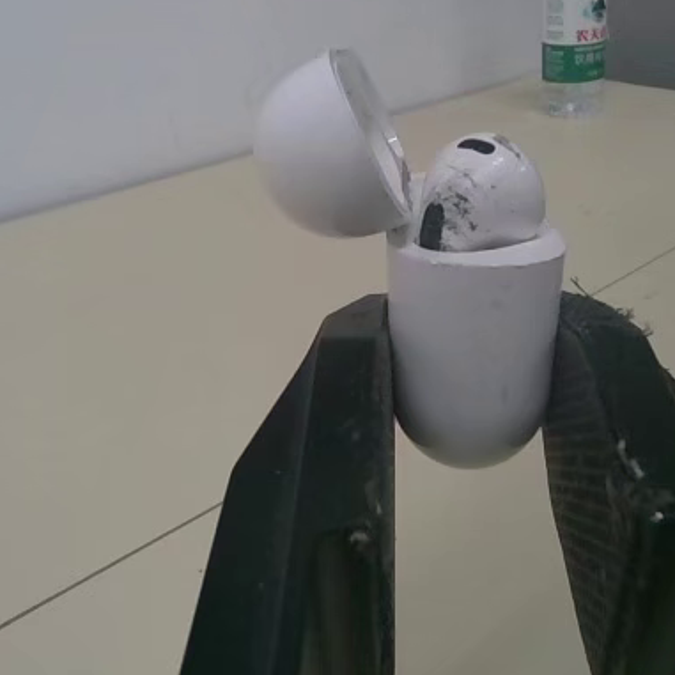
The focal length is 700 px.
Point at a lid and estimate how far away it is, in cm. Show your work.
Location: (326, 142)
Opposite edges: (296, 70), (361, 234)
Size in the image = √((361 - 296)² + (234 - 70)²) = 176 px
True size ≈ 1.9 cm
Distance from the camera = focal length × true size / size in the image = 700 × 1.9 / 176 = 7.6 cm
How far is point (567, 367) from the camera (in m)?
0.078
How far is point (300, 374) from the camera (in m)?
0.074
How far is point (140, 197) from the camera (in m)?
0.597
